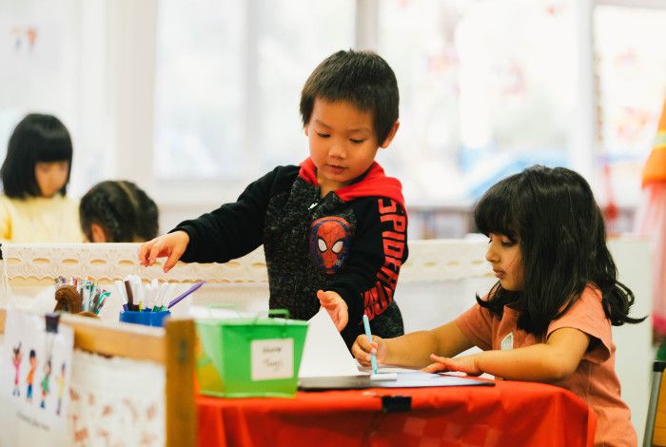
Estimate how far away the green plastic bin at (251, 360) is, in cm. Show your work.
Edge pixels: (197, 355), (303, 355)
True span ≈ 13.9 cm
Apparent span = 303 - 197 = 106 px
Focal length ≈ 2340 px
Depth = focal length × true span / apparent span = 2340 × 13.9 / 106 = 306.8 cm
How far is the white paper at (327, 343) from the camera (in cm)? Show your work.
Edge pixels: (323, 308), (323, 377)
True span ≈ 9.6 cm
Apparent span = 377 - 308 = 69 px
Depth = focal length × true span / apparent span = 2340 × 9.6 / 69 = 325.6 cm
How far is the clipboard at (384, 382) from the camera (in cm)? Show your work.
Edge pixels: (297, 386), (493, 381)
True span ≈ 26.9 cm
Apparent span = √((493 - 297)² + (386 - 381)²) = 196 px
Depth = focal length × true span / apparent span = 2340 × 26.9 / 196 = 321.2 cm
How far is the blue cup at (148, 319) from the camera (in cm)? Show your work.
Edge pixels: (119, 316), (170, 315)
True span ≈ 7.3 cm
Apparent span = √((170 - 119)² + (316 - 315)²) = 51 px
Depth = focal length × true span / apparent span = 2340 × 7.3 / 51 = 334.9 cm
